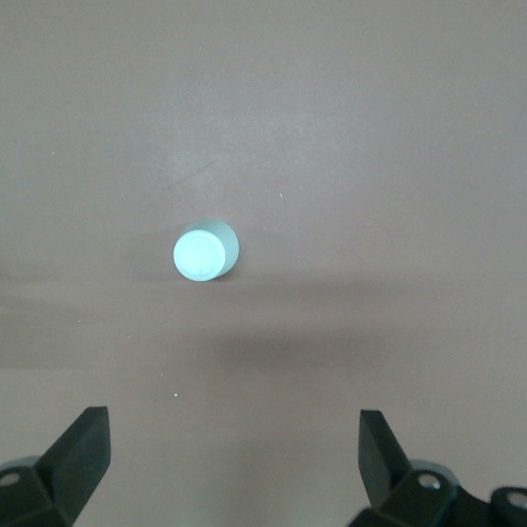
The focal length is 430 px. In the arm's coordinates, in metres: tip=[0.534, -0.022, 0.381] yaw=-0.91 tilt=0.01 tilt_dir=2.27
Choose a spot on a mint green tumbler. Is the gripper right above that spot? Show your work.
Mint green tumbler: pixel (204, 251)
Where the gripper would land: (259, 276)
Error right in the picture: about -0.056 m
Error up in the picture: about 0.040 m
Picture right, in the arm's axes = (cos(yaw), sin(yaw)) = (cos(-0.91), sin(-0.91)) = (0.614, -0.790)
Picture up, in the arm's axes = (-sin(yaw), cos(yaw)) = (0.790, 0.614)
Move = error right * picture right + error up * picture up = -0.056 * (0.614, -0.790) + 0.040 * (0.790, 0.614) = (-0.003, 0.069) m
Target = tip + move = (0.534, -0.022) + (-0.003, 0.069) = (0.531, 0.047) m
Length of the move = sqrt((-0.003)^2 + 0.069^2) = 0.069 m
Lined up (within 0.02 m)? 0.069 >= 0.02, so no
